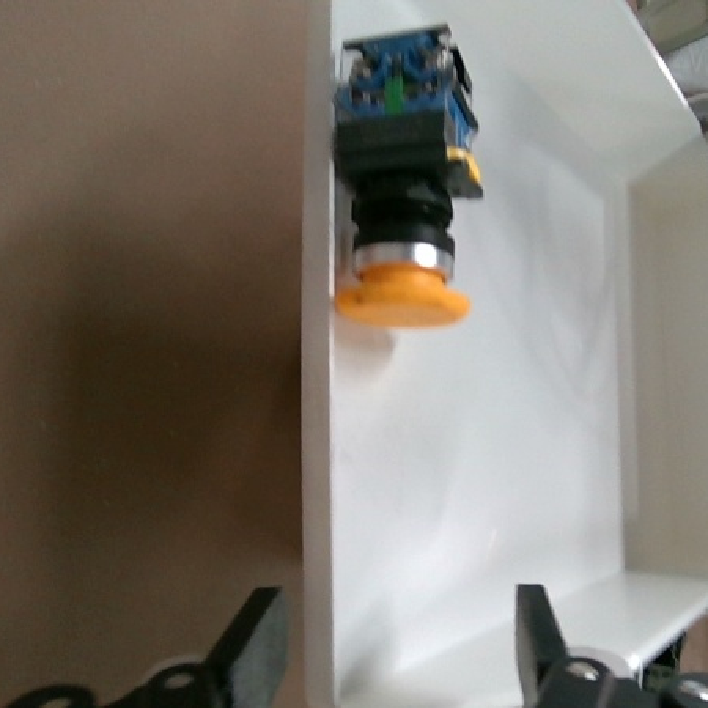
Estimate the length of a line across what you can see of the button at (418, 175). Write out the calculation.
Actual size ≈ 4.0 cm
Edges: (337, 177), (480, 175)
Size in pixels = sqrt((480 - 337)^2 + (177 - 175)^2) = 143 px
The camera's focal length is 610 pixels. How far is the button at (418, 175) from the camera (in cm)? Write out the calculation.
Distance = focal length * actual size / size in pixels = 610 * 4.0 / 143 = 17.1 cm
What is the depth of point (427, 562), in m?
0.218
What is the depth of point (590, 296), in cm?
33.7
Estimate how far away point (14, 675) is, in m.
0.284
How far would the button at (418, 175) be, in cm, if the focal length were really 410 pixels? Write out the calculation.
Distance = focal length * actual size / size in pixels = 410 * 4.0 / 143 = 11.5 cm
